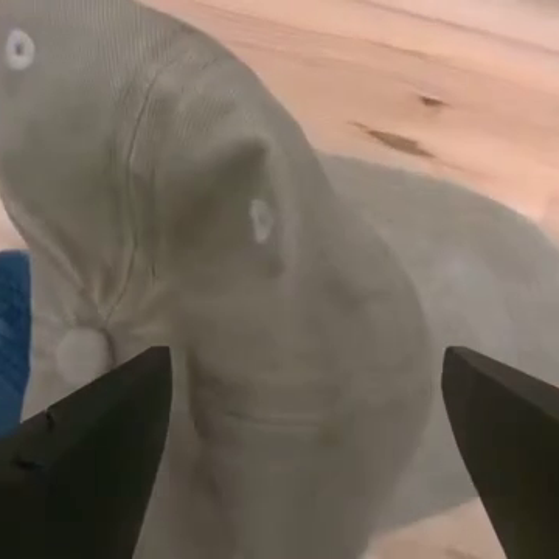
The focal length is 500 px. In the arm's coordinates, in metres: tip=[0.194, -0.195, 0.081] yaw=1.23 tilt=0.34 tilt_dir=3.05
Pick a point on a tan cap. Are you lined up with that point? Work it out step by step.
Tan cap: at (238, 280)
Going straight down, the gripper lands at: (310, 321)
Gap right in the picture ≈ -0.017 m
Gap up in the picture ≈ 0.018 m
Picture right, in the arm's axes = (cos(yaw), sin(yaw)) = (cos(1.23), sin(1.23)) = (0.334, 0.942)
Picture up, in the arm's axes = (-sin(yaw), cos(yaw)) = (-0.942, 0.334)
Move = gap right × picture right + gap up × picture up = -0.017 × (0.334, 0.942) + 0.018 × (-0.942, 0.334) = (-0.023, -0.010) m
Goal = tip + move = (0.194, -0.195) + (-0.023, -0.010) = (0.171, -0.205) m
Distance to move = √((-0.023)² + (-0.010)²) = 0.025 m
Lined up (within 0.02 m)? 0.025 ≥ 0.02, so no
